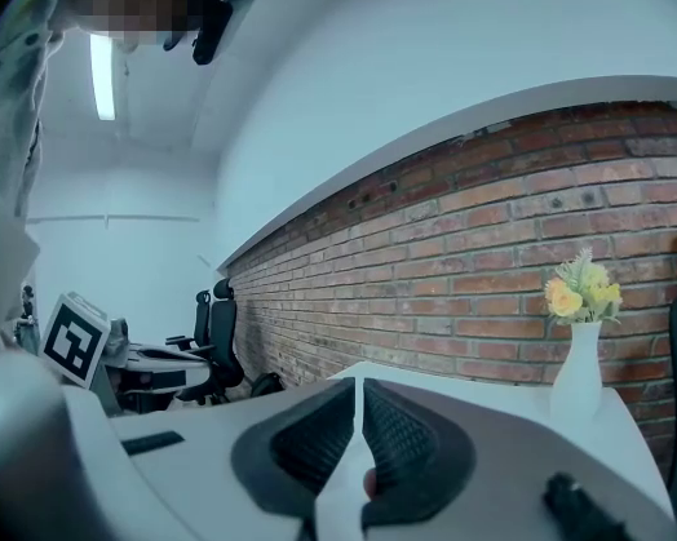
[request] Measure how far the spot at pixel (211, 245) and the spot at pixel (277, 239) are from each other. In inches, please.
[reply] Approximately 71.0 in
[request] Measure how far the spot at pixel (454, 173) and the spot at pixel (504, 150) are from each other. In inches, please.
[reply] Approximately 6.1 in
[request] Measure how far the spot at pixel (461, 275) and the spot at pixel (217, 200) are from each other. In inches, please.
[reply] Approximately 111.8 in
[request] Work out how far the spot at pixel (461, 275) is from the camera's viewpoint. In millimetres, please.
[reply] Approximately 469 mm
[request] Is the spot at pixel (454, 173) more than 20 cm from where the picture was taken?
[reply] Yes
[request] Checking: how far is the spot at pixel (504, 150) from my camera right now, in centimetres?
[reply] Approximately 36.9 cm
